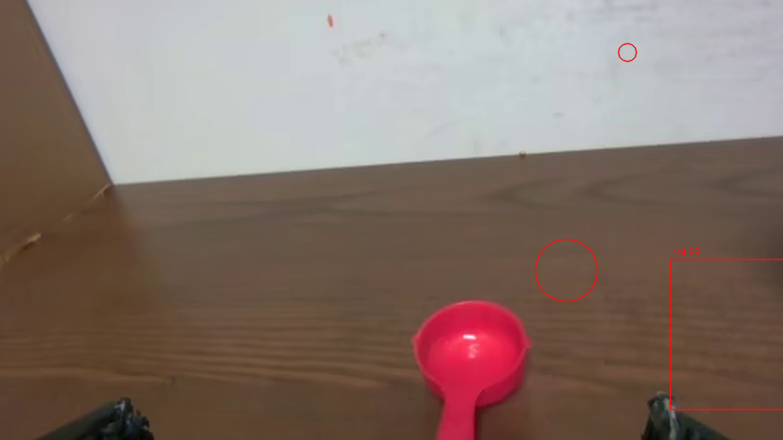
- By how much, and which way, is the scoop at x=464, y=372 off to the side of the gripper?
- Right 1.5 inches.
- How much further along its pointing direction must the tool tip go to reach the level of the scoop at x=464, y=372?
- 7.2 inches.
